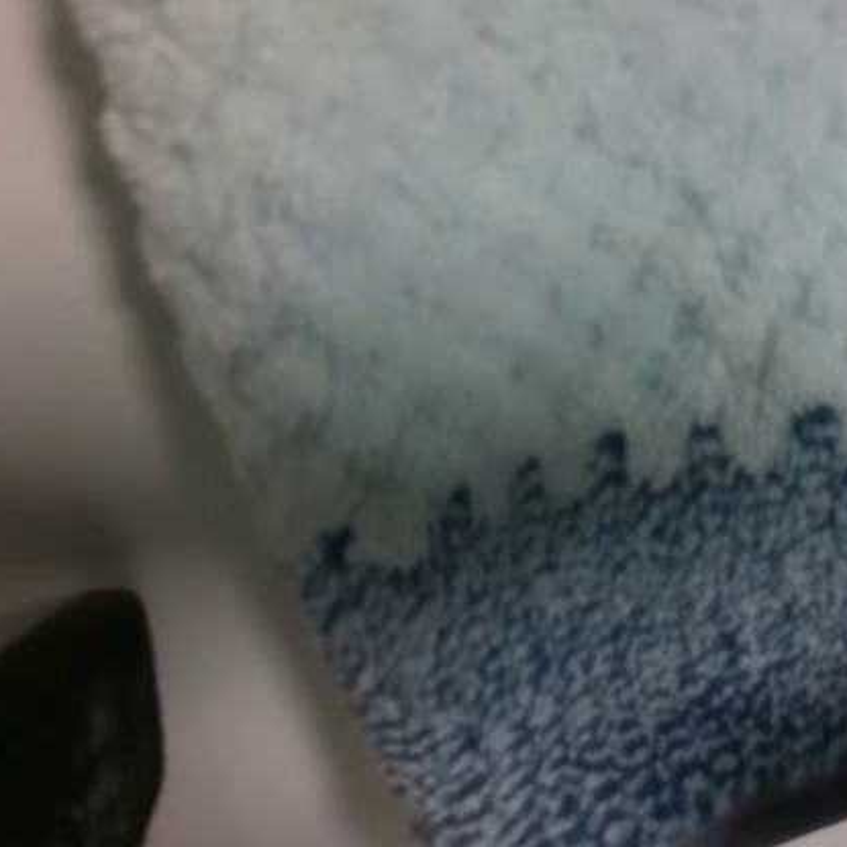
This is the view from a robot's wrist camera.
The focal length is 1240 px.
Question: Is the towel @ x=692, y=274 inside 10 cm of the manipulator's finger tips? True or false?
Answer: True

